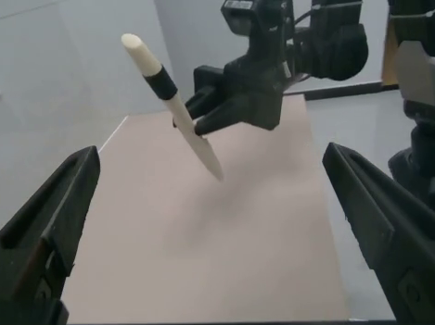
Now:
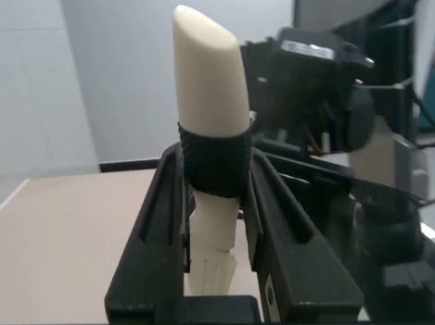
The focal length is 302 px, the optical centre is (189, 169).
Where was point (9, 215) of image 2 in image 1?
[120, 144]
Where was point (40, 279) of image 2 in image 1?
[147, 184]
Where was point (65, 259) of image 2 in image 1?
[163, 172]
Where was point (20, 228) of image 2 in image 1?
[129, 153]
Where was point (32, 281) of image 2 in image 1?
[142, 186]
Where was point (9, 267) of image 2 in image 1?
[126, 177]
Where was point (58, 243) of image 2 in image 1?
[157, 162]
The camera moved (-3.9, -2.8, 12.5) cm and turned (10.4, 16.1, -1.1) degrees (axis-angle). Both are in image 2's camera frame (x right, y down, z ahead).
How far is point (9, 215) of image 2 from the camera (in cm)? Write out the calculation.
In image 1: (120, 144)
Lens distortion: small
Corrected for the turn = (120, 144) rotated by (-10.4, -16.1, 1.1) degrees = (21, 197)
Disparity in y = 197 - 215 = -18 px
Pixels from centre = 197 - 169 = 28 px
Depth = (focal length × move down - pixels from centre × move ahead) / disparity = (302 × (-2.8) - 28 × 12.5) / (-18) = (-845.6 - 350) / (-18) = -1195.6 / (-18) = 66.4 cm
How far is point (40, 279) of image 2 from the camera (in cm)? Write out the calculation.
In image 1: (147, 184)
Lens distortion: small
Corrected for the turn = (147, 184) rotated by (-10.4, -16.1, 1.1) degrees = (51, 242)
Disparity in y = 242 - 279 = -37 px
Pixels from centre = 242 - 169 = 73 px
Depth = (focal length × move down - pixels from centre × move ahead) / disparity = (302 × (-2.8) - 73 × 12.5) / (-37) = (-845.6 - 912.5) / (-37) = -1758.1 / (-37) = 47.5 cm
